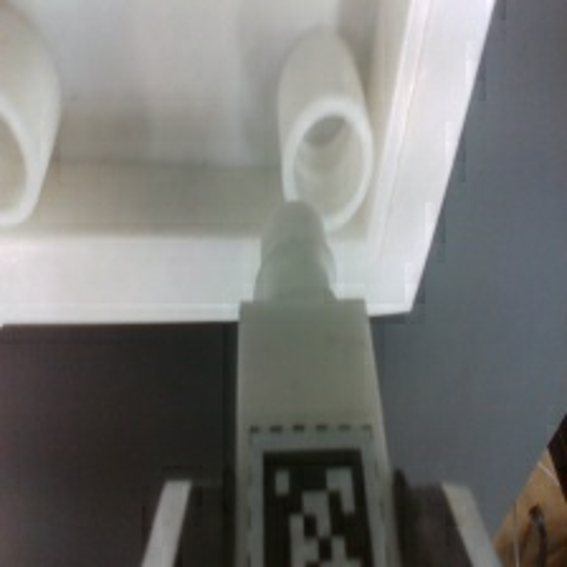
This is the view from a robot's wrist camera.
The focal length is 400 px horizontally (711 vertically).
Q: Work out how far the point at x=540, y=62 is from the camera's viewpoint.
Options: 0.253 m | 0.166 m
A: 0.166 m
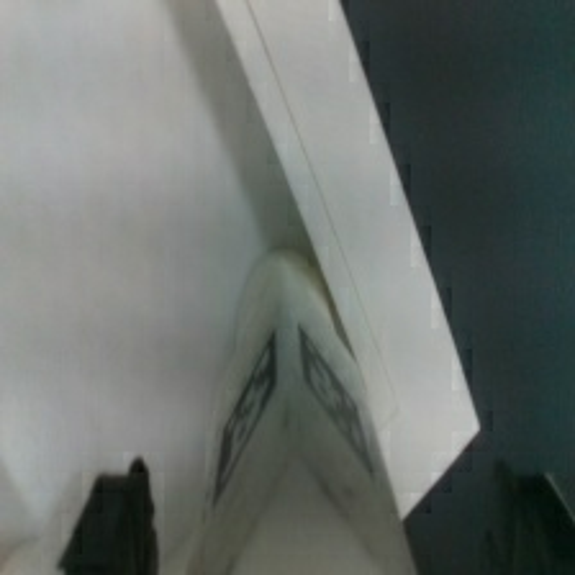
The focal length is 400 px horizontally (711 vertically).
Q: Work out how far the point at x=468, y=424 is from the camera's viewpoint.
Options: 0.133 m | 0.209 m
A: 0.133 m
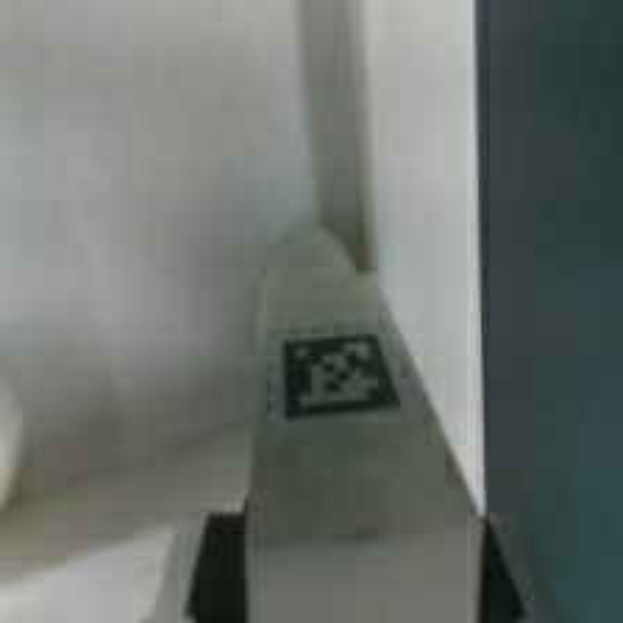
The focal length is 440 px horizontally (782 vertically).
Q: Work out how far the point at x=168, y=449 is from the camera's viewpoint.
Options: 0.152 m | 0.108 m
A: 0.152 m
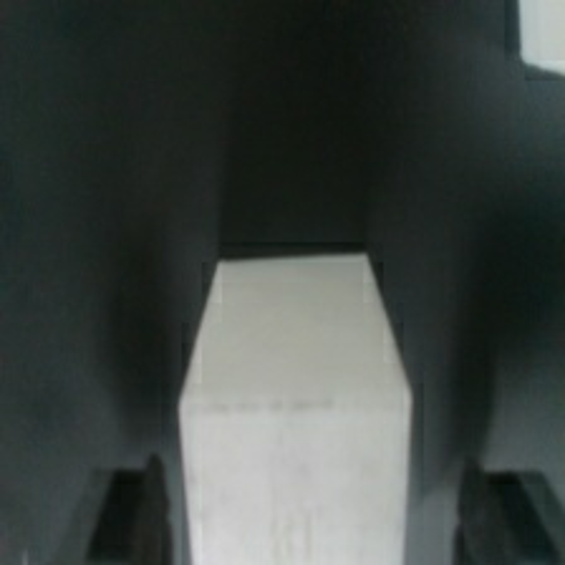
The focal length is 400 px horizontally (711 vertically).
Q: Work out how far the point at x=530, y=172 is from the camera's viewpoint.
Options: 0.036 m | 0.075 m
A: 0.075 m
